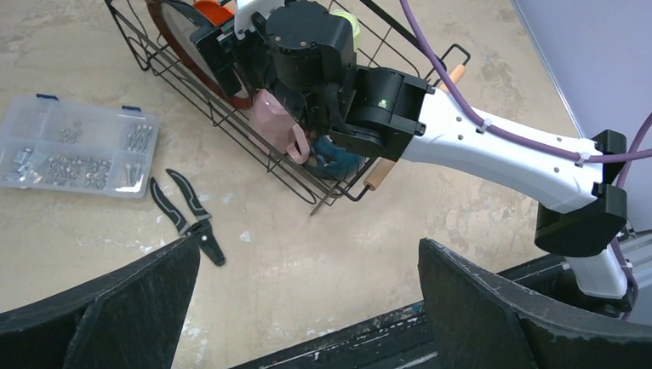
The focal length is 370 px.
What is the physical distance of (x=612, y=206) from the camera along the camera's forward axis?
332 millimetres

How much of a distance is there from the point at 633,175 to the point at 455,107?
70.7 cm

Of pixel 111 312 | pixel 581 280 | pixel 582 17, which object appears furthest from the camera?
pixel 582 17

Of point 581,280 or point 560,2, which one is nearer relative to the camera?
point 581,280

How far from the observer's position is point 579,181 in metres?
0.338

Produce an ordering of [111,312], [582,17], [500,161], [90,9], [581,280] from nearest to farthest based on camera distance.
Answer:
1. [111,312]
2. [500,161]
3. [581,280]
4. [90,9]
5. [582,17]

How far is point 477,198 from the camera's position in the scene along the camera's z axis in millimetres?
709

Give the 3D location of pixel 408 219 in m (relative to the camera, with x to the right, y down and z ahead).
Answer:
(0.149, 0.063, 0.663)

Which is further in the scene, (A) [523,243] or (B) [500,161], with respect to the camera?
(A) [523,243]

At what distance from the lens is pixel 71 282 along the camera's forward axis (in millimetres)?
510

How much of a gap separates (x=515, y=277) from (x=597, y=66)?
1.730 ft

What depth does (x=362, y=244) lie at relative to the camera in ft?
2.059

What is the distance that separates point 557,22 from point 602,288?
0.672 m

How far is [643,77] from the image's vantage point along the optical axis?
741 millimetres

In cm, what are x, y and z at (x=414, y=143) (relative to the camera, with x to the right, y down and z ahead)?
(8.3, -3.8, 34.5)

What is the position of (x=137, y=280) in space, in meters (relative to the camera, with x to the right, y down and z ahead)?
(-0.051, 0.026, 0.098)

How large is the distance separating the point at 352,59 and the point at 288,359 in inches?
17.27

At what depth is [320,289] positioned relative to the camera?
58.9 cm

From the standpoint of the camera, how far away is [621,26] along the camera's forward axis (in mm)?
760

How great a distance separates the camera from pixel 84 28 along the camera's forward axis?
0.631 metres

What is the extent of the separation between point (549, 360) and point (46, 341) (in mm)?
89

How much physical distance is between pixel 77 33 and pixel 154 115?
8.87 inches

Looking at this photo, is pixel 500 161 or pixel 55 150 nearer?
pixel 500 161
